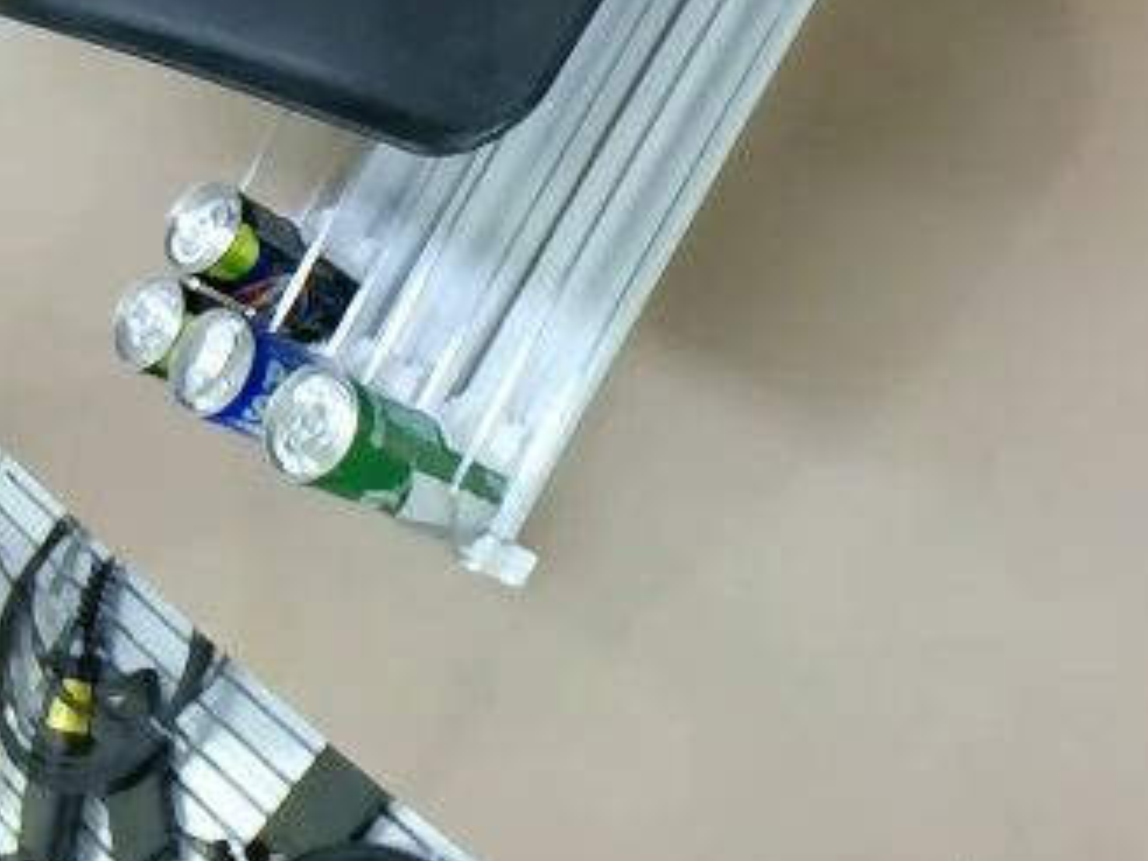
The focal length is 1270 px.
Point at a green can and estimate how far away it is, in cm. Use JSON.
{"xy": [376, 453], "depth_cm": 53.6}
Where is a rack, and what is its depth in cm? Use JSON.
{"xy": [509, 260], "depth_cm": 67.1}
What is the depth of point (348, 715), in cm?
66.7
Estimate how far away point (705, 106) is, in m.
0.64
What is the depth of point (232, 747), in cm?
88.5
